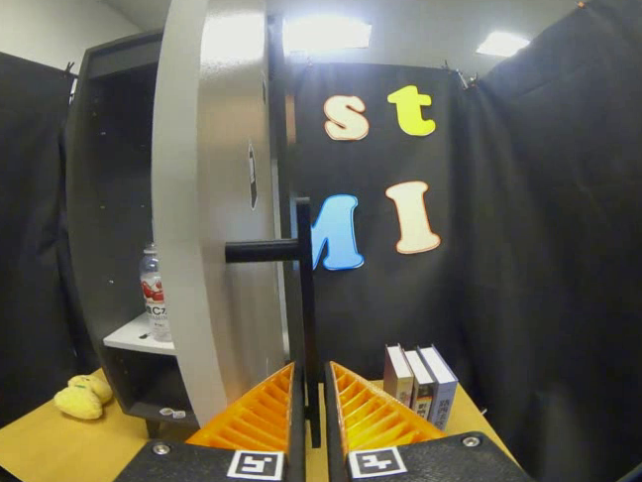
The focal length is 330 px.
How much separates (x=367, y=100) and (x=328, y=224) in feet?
2.056

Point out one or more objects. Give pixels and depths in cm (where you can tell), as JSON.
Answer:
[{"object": "yellow toy", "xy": [85, 398], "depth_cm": 57.4}, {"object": "handle", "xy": [303, 295]}]

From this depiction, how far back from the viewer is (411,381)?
21.97 inches

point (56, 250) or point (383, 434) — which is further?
point (56, 250)

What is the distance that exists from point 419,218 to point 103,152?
1064mm

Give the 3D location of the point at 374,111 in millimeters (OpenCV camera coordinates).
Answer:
(227, -608, 1222)

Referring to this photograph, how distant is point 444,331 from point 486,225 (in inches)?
19.41

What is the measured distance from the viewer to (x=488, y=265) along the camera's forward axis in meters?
1.071

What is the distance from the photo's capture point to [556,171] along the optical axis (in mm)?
734

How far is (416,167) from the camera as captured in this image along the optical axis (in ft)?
3.937

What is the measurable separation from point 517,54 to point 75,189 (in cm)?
135.6

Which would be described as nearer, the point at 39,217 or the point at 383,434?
the point at 383,434

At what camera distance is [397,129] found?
3.990ft

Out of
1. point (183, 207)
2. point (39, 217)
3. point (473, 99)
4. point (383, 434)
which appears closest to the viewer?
point (383, 434)

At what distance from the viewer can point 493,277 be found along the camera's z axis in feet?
3.411

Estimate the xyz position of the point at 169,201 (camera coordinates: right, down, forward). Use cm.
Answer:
(-5.2, -1.5, 10.1)

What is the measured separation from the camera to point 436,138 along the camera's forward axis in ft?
3.972

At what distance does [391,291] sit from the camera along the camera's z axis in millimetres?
1167
